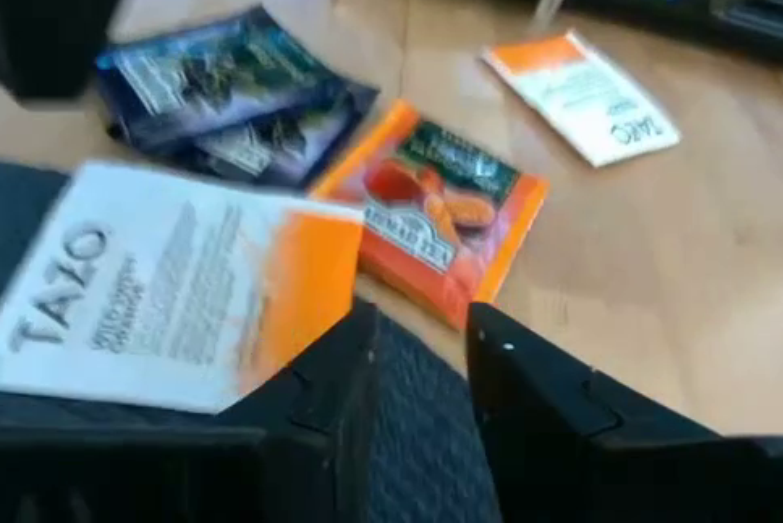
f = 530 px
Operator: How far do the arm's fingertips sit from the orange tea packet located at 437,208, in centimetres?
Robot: ~6.9 centimetres.
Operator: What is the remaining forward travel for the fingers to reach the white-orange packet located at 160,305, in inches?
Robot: ~0.7 inches.
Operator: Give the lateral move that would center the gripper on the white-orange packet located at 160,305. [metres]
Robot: Left 0.062 metres.
